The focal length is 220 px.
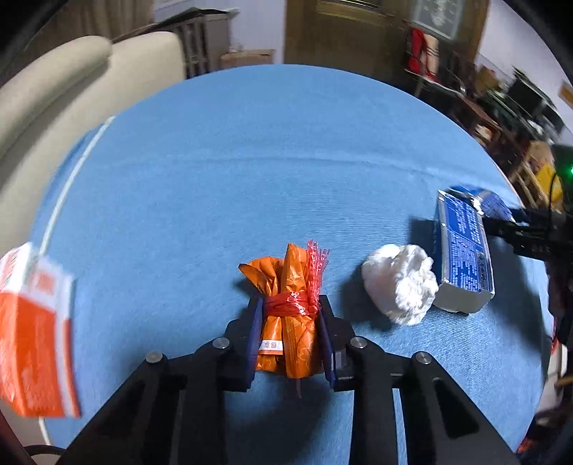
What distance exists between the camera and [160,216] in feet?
0.547

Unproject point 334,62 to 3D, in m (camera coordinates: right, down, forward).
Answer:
(0.514, -1.947, 1.691)

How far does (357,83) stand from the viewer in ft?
1.202

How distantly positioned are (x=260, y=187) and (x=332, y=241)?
0.256 ft

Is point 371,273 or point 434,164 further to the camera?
point 434,164

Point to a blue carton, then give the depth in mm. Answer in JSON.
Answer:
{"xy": [461, 250], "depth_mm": 112}

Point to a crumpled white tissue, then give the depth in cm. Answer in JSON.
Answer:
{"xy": [399, 282], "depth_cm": 10.2}

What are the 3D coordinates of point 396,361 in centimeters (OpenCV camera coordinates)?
(4.2, 4.4, 6.7)

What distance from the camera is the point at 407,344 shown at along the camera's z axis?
0.123m

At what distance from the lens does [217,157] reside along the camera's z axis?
0.205 m

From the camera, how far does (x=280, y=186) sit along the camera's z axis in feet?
0.613

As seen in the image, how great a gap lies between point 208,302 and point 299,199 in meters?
0.108

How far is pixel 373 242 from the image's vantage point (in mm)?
162

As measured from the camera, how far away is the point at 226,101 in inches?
11.02

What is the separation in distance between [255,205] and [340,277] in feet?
0.285

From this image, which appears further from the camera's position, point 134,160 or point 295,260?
point 134,160

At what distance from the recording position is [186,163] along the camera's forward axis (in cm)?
20.1

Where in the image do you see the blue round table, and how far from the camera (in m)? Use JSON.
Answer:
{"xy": [251, 150], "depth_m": 0.213}

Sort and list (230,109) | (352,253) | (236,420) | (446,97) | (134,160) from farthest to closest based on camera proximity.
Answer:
1. (446,97)
2. (230,109)
3. (134,160)
4. (352,253)
5. (236,420)

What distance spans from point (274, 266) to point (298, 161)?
0.131 meters
